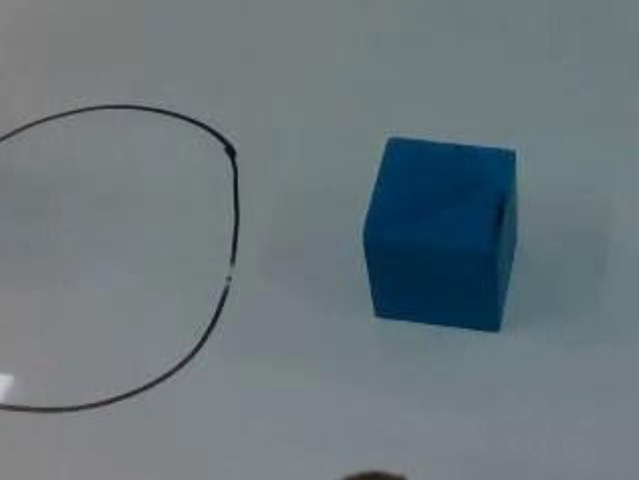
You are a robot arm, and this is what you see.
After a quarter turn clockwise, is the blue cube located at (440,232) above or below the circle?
below
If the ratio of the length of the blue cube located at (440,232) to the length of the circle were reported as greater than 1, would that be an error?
yes
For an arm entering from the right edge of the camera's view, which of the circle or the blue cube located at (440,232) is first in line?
the blue cube
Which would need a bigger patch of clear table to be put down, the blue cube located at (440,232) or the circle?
the circle
